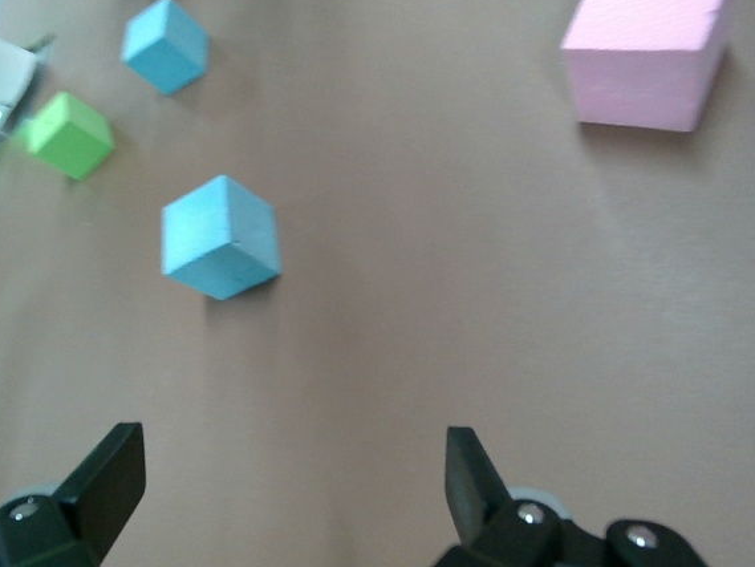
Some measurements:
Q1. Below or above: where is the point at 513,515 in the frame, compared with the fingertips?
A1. Below

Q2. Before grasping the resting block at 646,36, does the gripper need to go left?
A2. No

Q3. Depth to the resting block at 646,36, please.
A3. Roughly 24.1 cm

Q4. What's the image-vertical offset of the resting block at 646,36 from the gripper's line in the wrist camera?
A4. 15.1 cm up

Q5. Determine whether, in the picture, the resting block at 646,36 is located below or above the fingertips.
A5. Above

